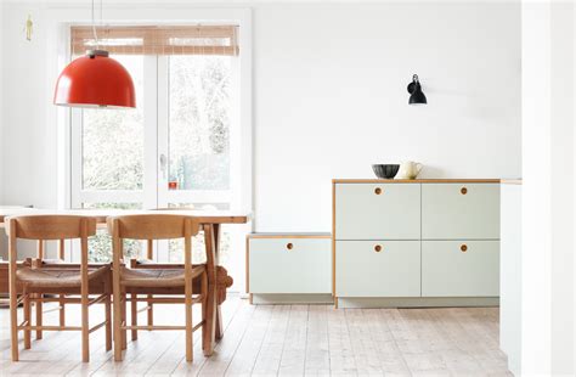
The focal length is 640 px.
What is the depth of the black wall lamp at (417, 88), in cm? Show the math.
Opposite edges: (414, 74), (418, 104)
True size ≈ 24.1 cm
Size in pixels = sqrt((418 - 414)^2 + (104 - 74)^2) = 30 px
Depth = focal length * true size / size in pixels = 640 * 24.1 / 30 = 514.1 cm
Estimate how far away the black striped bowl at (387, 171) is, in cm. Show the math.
Opposite edges: (371, 168), (399, 167)
True size ≈ 21.3 cm
Size in pixels = sqrt((399 - 371)^2 + (168 - 167)^2) = 28 px
Depth = focal length * true size / size in pixels = 640 * 21.3 / 28 = 486.9 cm
